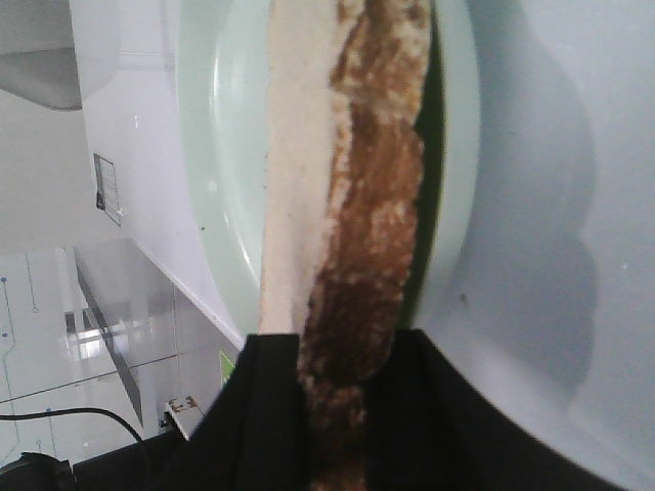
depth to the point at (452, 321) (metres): 0.138
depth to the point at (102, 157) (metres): 0.581
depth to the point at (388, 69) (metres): 0.082
